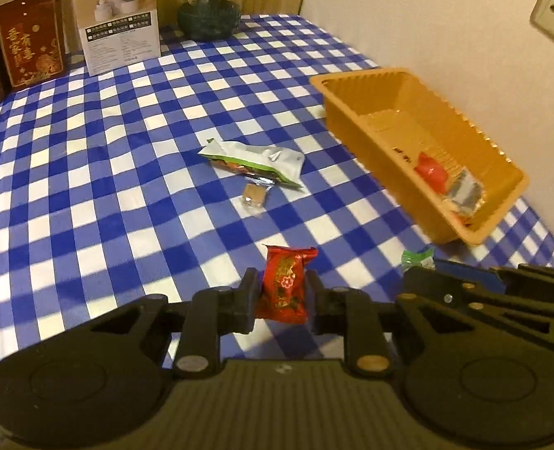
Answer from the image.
Using depth, how far is the spot at (197, 42) from the checkered worktop near (85, 171)?
Options: 0.649 m | 1.211 m | 0.348 m
0.348 m

At what distance from the camera does the red wrapped candy near (284, 285) appear?
Options: 0.148 m | 0.075 m
0.148 m

Tell me how far into the scene the orange tray near (378, 138) sits, measured from the camera.
Options: 0.188 m | 0.294 m | 0.077 m | 0.120 m
0.294 m

What's the range from the camera to the checkered worktop near (85, 171)?
Options: 0.079 m | 0.297 m | 0.191 m | 0.123 m
0.297 m

Please tell me the depth of the silver packet near (465, 193) as seen from the camera.
Options: 0.207 m | 0.329 m
0.329 m

From where this photo was taken, how far away is the red wrapper near (432, 167)?
Options: 0.651 m | 0.329 m
0.329 m

